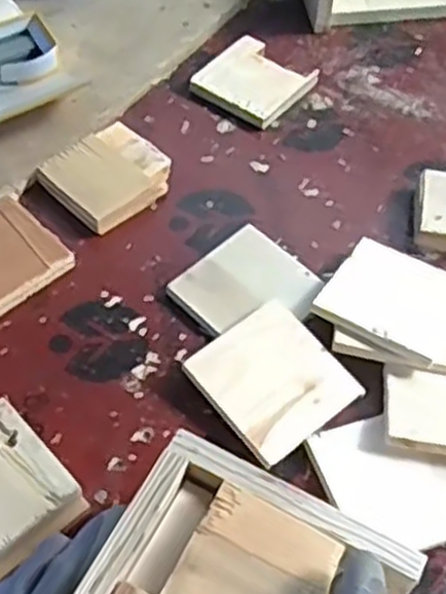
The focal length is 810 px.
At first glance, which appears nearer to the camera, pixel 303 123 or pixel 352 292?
pixel 352 292

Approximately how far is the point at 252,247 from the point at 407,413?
17.1 cm

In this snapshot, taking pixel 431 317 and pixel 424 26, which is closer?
pixel 431 317

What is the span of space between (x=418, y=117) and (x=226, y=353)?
31.7 cm

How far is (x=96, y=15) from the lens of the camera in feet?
2.586

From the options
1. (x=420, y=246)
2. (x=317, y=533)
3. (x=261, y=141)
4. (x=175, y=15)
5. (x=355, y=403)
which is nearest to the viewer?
(x=317, y=533)

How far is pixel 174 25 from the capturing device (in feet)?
2.565

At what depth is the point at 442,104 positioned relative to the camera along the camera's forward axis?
29.22 inches

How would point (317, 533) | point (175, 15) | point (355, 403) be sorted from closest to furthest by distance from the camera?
point (317, 533)
point (355, 403)
point (175, 15)

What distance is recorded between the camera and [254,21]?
2.623 feet

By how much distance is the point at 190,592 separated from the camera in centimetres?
39.2

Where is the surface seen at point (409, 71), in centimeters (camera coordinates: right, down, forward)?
(17.4, -21.1, 76.7)

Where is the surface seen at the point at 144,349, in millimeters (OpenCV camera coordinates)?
(-56, 38, 576)

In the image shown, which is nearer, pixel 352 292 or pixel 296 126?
pixel 352 292

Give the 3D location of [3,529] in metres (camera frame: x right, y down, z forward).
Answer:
(-0.128, 0.136, 0.465)

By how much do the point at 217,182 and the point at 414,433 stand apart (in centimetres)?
26.7

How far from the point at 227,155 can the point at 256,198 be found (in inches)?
2.11

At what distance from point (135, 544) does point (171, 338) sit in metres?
0.197

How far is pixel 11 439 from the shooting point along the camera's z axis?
0.498m

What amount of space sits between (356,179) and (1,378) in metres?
0.335

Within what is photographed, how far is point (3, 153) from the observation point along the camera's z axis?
67.1 cm

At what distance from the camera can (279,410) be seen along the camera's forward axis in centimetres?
54.2

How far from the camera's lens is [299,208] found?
0.665 metres
